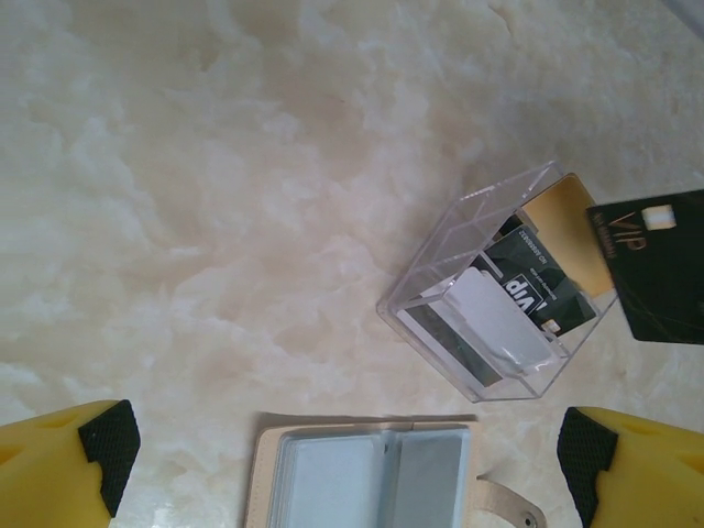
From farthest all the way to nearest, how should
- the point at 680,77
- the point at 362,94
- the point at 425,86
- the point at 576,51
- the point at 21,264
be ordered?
the point at 680,77, the point at 576,51, the point at 425,86, the point at 362,94, the point at 21,264

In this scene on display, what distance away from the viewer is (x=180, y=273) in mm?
214

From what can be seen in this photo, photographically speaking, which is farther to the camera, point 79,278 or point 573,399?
point 573,399

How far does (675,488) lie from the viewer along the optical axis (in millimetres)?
62

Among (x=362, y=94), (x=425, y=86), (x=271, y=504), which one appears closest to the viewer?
(x=271, y=504)

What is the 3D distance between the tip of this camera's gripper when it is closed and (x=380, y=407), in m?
0.181

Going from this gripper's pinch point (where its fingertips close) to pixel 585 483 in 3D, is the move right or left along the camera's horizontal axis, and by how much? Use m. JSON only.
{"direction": "right", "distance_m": 0.047}

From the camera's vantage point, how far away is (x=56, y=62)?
190 mm

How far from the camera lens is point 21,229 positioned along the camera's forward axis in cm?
18.4

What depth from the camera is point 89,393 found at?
0.644ft

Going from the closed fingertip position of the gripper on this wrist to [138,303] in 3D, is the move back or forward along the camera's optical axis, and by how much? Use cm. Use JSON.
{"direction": "forward", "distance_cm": 11.1}

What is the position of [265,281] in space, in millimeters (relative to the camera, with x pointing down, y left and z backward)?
(7, 42, -233)

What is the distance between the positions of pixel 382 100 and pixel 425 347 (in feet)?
0.511

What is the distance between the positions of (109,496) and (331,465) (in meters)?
0.183

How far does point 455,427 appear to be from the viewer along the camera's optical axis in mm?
292

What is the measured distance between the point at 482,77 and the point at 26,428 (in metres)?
0.315

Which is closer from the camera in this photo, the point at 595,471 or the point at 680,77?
the point at 595,471

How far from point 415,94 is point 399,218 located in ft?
0.264

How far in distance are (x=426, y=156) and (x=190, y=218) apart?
151mm

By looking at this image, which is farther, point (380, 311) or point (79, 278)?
point (380, 311)

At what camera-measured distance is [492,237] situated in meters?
0.234

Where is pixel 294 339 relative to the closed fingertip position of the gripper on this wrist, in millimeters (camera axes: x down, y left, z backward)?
(5, 29, -147)

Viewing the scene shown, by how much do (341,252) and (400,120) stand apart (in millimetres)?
93

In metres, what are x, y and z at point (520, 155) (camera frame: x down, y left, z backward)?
(-0.082, -0.130, -0.317)

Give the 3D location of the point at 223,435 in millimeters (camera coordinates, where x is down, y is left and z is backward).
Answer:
(87, 63, -224)

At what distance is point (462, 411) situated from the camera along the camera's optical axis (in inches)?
11.65

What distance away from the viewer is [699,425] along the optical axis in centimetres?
43.4
